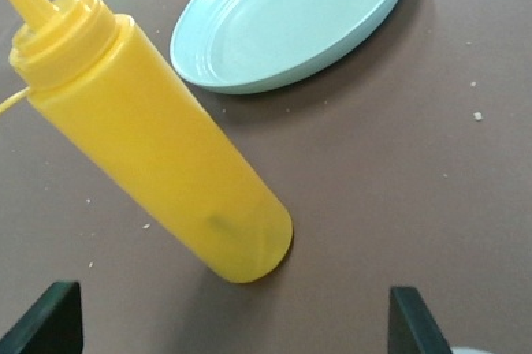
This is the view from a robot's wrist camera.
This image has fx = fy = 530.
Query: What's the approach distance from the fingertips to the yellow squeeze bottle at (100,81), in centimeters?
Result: Around 2.0 cm forward.
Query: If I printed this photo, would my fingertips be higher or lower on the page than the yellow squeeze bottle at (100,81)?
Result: In the photo, the fingertips appear lower than the yellow squeeze bottle at (100,81).
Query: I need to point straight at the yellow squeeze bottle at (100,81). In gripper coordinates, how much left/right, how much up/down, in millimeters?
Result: The gripper should go 47 mm to the left and 66 mm up.
